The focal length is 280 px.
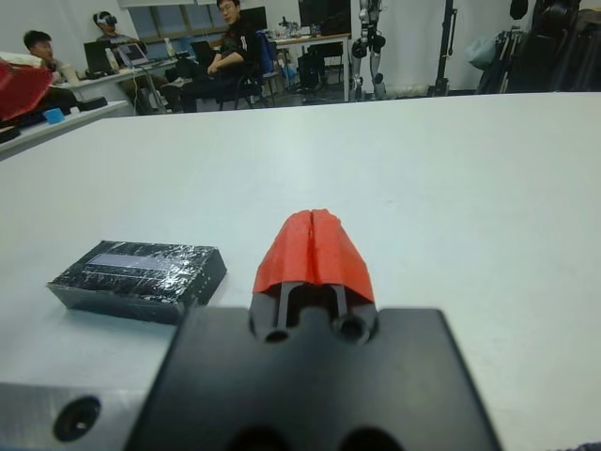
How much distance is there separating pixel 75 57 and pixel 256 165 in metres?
3.553

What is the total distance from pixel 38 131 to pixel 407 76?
293.1 centimetres

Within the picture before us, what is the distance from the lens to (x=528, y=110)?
45.2 cm

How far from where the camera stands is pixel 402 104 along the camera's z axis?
56.7 cm

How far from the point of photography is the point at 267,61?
255.3cm

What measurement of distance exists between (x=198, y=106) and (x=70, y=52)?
4.293ft

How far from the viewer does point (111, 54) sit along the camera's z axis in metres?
2.341

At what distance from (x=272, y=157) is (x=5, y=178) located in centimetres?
50.5

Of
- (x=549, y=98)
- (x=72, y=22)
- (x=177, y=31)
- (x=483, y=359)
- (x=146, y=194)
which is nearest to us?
(x=483, y=359)

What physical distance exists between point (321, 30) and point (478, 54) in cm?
142.9

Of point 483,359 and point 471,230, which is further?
point 471,230

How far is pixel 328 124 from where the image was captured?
51.2cm

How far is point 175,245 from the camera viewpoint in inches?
8.71

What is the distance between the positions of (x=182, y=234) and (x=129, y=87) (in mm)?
3257

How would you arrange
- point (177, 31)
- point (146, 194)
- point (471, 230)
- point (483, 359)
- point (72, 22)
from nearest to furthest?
1. point (483, 359)
2. point (471, 230)
3. point (146, 194)
4. point (72, 22)
5. point (177, 31)

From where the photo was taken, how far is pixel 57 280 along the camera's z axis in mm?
206

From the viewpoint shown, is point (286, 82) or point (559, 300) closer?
point (559, 300)

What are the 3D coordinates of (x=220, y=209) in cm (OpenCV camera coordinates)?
(-9.9, -3.7, 31.0)

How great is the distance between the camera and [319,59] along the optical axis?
302.0cm

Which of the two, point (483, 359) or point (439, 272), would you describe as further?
point (439, 272)

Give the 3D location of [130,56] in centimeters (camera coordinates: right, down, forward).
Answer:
(-160.6, -167.7, 248.5)

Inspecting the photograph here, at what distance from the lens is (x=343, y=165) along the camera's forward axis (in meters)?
0.363

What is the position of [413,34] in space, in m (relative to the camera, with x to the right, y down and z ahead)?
(0.955, -1.919, 2.551)
